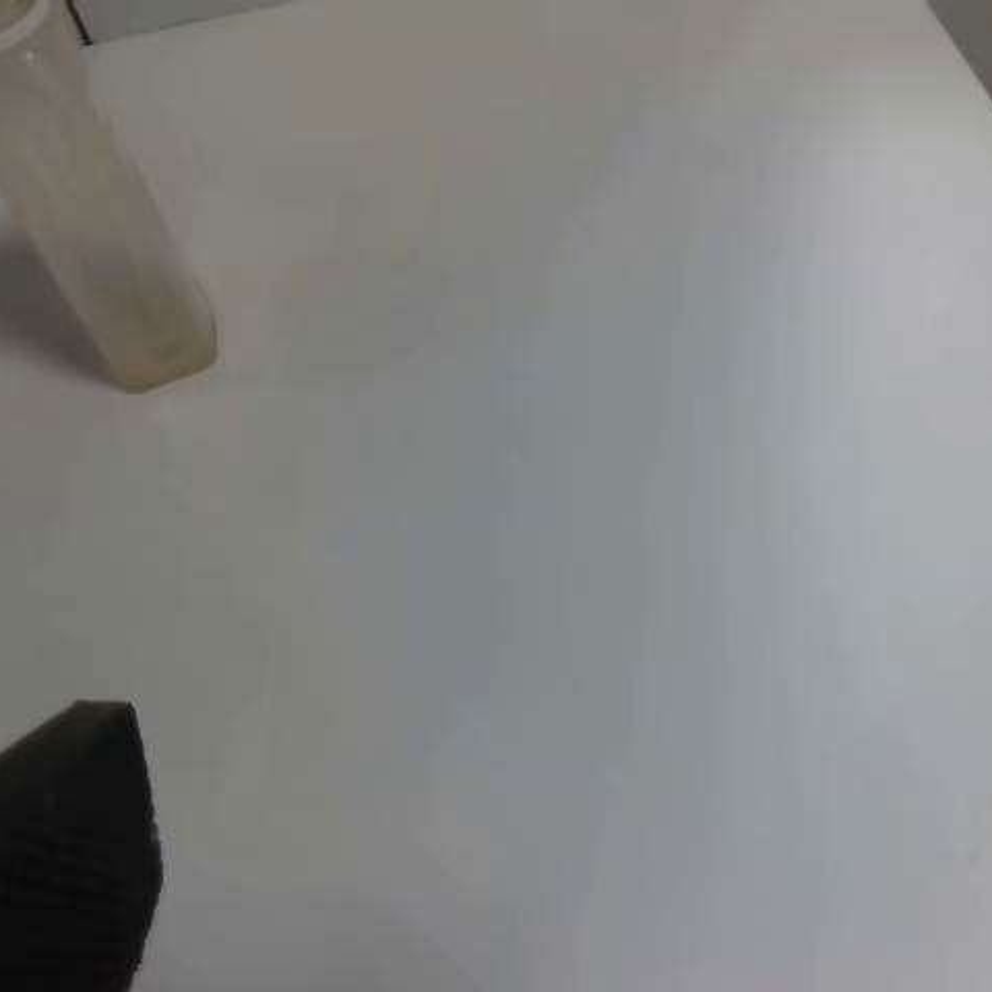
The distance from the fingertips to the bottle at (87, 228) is 385 mm.
